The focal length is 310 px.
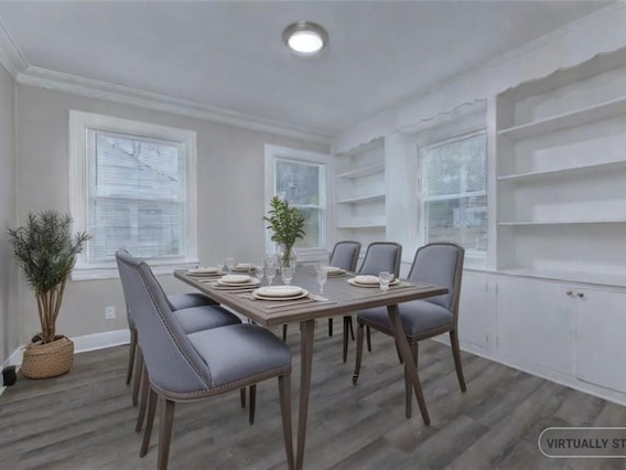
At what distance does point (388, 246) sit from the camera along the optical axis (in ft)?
8.85

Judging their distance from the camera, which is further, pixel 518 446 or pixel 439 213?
pixel 439 213

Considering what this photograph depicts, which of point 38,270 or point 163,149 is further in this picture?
point 163,149

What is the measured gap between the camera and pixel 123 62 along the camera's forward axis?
2585mm

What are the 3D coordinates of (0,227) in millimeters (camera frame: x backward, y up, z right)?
(-2372, 52, -2293)

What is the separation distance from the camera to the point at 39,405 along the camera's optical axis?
79.4 inches

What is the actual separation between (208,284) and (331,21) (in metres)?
1.89

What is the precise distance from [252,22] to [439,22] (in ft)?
4.07

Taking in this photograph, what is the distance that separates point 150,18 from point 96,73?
108cm

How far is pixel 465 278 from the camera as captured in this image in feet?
9.04

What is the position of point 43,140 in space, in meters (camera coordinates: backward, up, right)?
(-2.80, 0.82, -2.34)

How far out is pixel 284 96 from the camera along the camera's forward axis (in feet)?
10.5

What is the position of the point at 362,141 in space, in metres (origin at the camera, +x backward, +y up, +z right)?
(-4.00, 1.20, 0.64)

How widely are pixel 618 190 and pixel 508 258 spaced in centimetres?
87

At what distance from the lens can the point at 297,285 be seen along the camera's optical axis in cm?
200

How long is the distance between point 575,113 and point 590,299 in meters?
1.28

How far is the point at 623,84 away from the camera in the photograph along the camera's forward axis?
2.11 m

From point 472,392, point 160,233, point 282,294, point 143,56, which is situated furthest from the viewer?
point 160,233

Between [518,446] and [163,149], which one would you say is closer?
[518,446]

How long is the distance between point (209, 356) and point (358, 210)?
3.52 meters

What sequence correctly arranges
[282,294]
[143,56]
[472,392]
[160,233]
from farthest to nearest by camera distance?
[160,233], [143,56], [472,392], [282,294]

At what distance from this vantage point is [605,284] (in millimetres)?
1921

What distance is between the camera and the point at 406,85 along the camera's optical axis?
2940 mm
